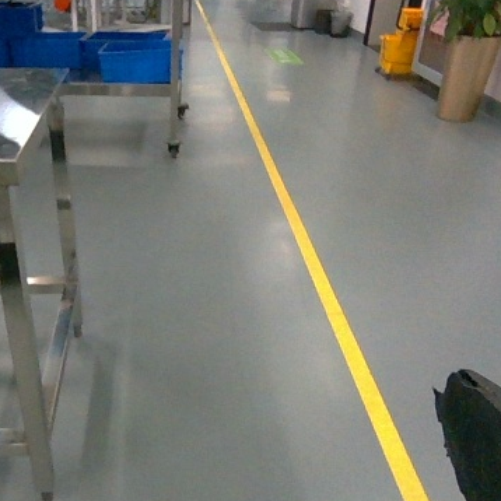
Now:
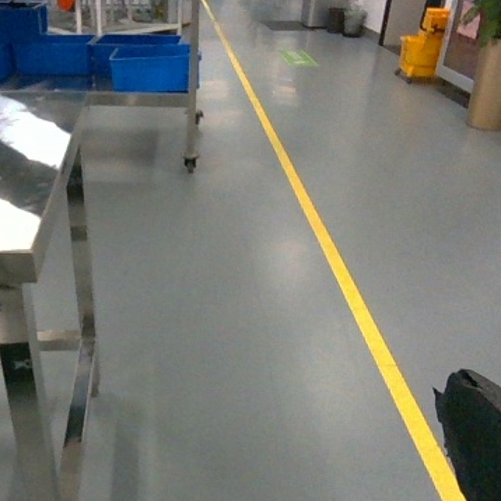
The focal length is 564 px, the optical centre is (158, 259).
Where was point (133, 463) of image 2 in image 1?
[109, 387]
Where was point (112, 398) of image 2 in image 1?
[93, 338]
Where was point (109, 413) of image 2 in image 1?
[90, 350]
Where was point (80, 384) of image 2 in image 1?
[63, 315]
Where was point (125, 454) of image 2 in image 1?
[102, 380]
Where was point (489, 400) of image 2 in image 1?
on the gripper
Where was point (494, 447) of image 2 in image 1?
on the gripper
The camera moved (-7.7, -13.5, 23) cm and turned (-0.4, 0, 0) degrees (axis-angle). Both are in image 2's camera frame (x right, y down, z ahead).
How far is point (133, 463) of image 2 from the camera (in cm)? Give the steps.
Same point in image 1: (109, 387)
Lens distortion: small
Corrected for the turn = (109, 387) rotated by (0.4, 0, 0) degrees = (109, 383)
Disparity in y = 383 - 463 = -80 px
Pixels from centre = 383 - 259 = 124 px
Depth = (focal length * move down - pixels from centre * move ahead) / disparity = (564 * (-13.5) - 124 * 23) / (-80) = (-7614 - 2852) / (-80) = -10466 / (-80) = 130.8 cm
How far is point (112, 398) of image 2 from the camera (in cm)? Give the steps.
Same point in image 1: (93, 338)
Lens distortion: small
Corrected for the turn = (93, 338) rotated by (0.4, 0, 0) degrees = (93, 334)
Disparity in y = 334 - 398 = -64 px
Pixels from centre = 334 - 259 = 75 px
Depth = (focal length * move down - pixels from centre * move ahead) / disparity = (564 * (-13.5) - 75 * 23) / (-64) = (-7614 - 1725) / (-64) = -9339 / (-64) = 145.9 cm
